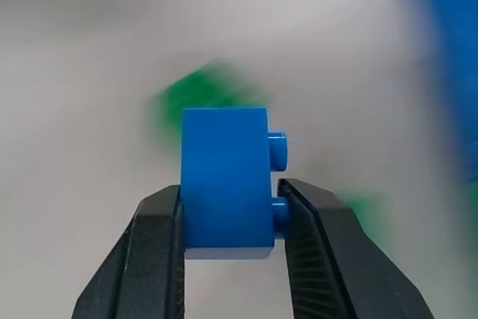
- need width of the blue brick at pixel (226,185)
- around 1.9 centimetres
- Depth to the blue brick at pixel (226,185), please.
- around 9.3 centimetres
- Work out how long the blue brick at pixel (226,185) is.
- around 3.4 centimetres
